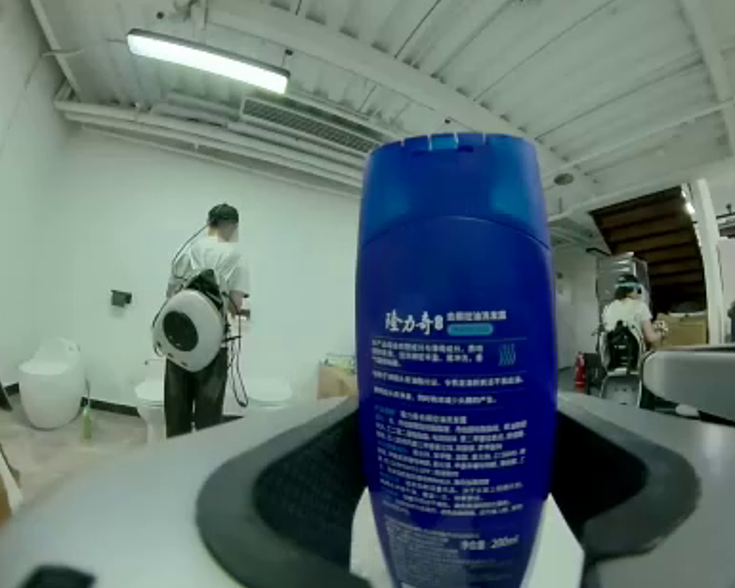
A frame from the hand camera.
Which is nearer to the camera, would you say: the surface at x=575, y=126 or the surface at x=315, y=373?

the surface at x=575, y=126

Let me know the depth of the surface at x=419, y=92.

approximately 1.7m

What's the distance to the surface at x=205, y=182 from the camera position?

approximately 2.7m

